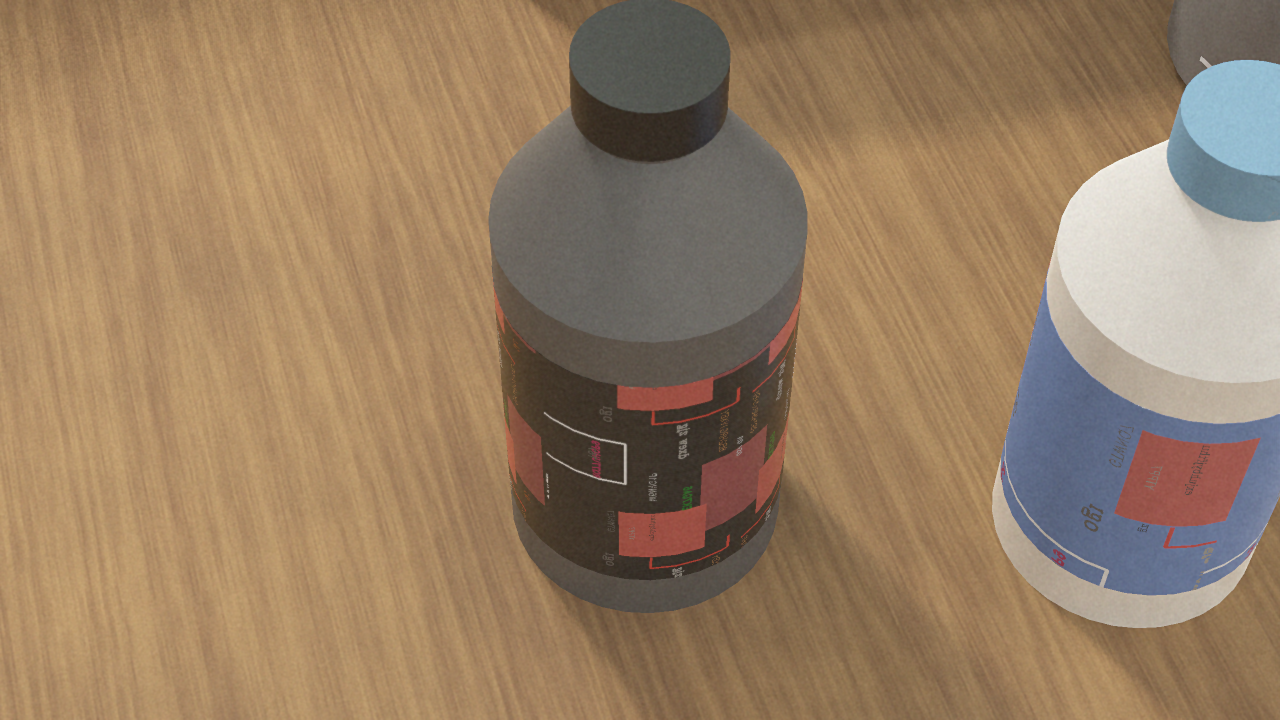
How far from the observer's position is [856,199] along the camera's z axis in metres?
0.560

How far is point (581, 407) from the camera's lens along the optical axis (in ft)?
1.384

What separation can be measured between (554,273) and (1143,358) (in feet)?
0.384

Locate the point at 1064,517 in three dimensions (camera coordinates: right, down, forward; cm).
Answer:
(9.4, 3.5, 45.9)

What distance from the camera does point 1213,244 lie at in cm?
39.6

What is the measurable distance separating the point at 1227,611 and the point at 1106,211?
0.394 feet

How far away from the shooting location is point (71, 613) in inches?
18.97

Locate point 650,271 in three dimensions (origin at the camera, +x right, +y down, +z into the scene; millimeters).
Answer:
(2, -17, 395)

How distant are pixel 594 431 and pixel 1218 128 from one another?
0.450 feet

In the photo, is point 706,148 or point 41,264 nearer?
point 706,148

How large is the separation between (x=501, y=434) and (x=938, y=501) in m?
0.109

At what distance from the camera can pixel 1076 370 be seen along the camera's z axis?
0.426 metres

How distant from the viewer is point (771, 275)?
15.97 inches

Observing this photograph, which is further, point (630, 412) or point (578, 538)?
point (578, 538)

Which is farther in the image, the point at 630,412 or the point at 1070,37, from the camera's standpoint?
the point at 1070,37

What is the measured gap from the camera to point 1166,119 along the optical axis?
579 mm

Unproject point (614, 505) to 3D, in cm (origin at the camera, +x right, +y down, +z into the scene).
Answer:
(-0.6, 3.1, 44.7)

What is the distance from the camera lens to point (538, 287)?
40.4cm

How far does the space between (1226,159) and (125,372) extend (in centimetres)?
28.1

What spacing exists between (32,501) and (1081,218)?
0.846 ft

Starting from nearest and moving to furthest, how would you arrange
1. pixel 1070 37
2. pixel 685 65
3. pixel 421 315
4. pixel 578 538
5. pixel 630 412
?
pixel 685 65
pixel 630 412
pixel 578 538
pixel 421 315
pixel 1070 37

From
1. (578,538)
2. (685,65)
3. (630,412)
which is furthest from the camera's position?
(578,538)

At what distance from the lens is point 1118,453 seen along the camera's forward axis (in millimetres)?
432
